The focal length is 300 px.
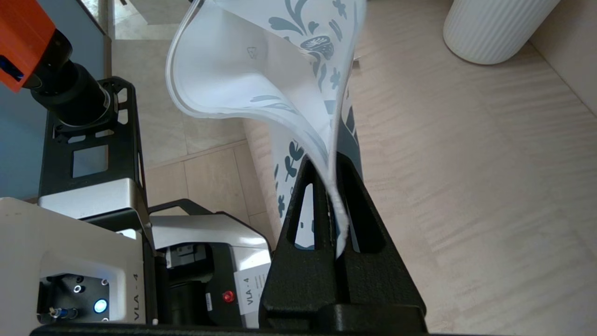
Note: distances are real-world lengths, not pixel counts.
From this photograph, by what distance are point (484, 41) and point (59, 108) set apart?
602mm

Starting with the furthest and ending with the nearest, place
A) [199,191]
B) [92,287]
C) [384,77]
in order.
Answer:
[199,191]
[92,287]
[384,77]

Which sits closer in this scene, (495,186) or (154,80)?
(495,186)

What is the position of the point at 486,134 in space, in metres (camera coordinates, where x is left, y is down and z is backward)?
(-0.191, -0.034, -0.310)

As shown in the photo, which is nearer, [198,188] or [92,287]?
[92,287]

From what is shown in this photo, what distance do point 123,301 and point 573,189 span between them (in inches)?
20.18

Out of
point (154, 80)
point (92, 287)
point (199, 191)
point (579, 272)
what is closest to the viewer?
point (579, 272)

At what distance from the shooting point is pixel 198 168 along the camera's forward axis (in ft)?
3.933

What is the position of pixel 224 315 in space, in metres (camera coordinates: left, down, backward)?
(0.186, 0.359, -0.720)

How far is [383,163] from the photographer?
1.002ft

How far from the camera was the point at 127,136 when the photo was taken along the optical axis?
526 millimetres

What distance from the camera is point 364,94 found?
343 mm

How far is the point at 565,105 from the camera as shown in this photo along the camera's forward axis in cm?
31.8

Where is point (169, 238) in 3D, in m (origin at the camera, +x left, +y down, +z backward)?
(0.359, 0.196, -0.812)

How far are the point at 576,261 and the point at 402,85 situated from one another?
0.227 m

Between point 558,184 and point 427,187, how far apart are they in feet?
0.389

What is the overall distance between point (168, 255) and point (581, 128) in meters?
0.889

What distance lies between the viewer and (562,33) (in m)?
0.334

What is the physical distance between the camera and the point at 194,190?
3.807 ft

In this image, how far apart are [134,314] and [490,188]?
1.478ft

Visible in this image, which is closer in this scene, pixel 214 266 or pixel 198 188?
pixel 214 266

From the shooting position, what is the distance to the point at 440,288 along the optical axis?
25.0 cm

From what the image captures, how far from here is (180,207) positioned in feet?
2.908
